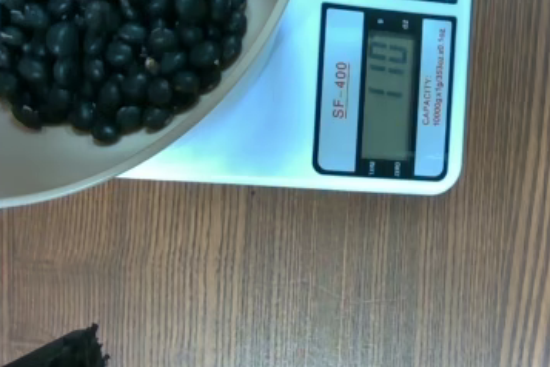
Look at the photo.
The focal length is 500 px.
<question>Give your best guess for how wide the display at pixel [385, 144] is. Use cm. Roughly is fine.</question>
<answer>2 cm.</answer>
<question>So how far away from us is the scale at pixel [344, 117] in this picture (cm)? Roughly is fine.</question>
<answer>20 cm.</answer>
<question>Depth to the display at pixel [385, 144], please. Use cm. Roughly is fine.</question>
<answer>20 cm.</answer>
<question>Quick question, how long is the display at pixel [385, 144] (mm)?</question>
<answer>51 mm.</answer>
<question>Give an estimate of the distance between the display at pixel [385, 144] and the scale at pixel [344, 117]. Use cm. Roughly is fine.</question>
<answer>2 cm.</answer>
